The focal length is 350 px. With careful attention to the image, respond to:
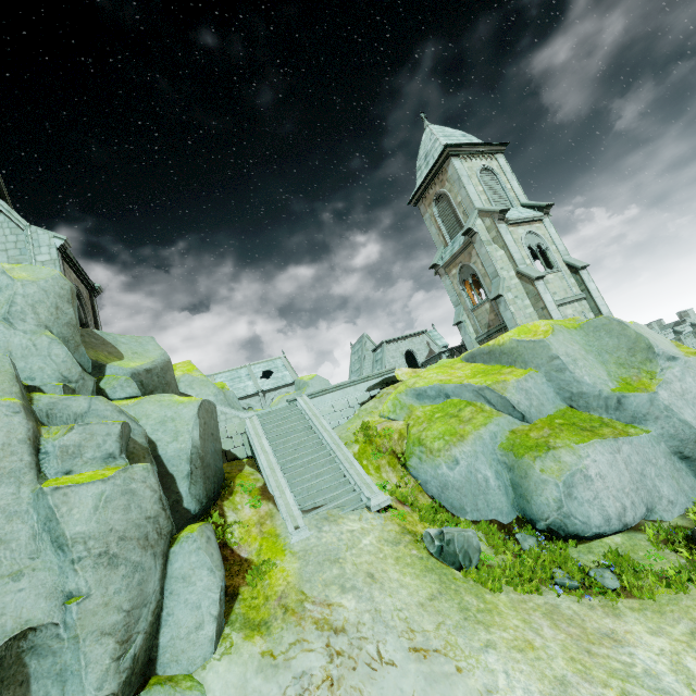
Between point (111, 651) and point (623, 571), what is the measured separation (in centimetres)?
1151

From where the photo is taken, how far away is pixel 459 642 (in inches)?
274

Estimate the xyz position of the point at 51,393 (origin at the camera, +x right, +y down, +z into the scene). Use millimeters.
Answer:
(-7245, 1103, 8508)

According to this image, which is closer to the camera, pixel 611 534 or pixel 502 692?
pixel 502 692

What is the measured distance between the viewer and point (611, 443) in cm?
1127

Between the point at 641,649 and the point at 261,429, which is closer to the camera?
the point at 641,649

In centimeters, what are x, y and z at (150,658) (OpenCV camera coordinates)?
(-368, 579, 649)

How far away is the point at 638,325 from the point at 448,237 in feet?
48.7

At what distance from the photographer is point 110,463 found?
7.22 metres

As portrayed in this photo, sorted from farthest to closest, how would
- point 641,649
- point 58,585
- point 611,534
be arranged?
point 611,534
point 641,649
point 58,585

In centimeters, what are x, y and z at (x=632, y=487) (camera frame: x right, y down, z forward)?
(884, 435, 1082)

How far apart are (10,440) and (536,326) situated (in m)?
17.2

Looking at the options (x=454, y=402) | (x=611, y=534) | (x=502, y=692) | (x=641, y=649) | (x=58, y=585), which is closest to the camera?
(x=58, y=585)

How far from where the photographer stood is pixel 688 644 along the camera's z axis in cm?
709

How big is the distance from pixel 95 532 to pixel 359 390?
1313 centimetres

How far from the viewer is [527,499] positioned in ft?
36.0

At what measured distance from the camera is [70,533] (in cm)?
584

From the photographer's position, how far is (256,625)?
7.48 metres

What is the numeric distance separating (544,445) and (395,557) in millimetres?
6180

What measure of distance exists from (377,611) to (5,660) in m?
6.23

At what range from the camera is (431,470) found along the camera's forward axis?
12.2 metres

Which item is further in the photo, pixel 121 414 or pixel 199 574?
pixel 121 414

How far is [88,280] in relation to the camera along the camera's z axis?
18047 mm
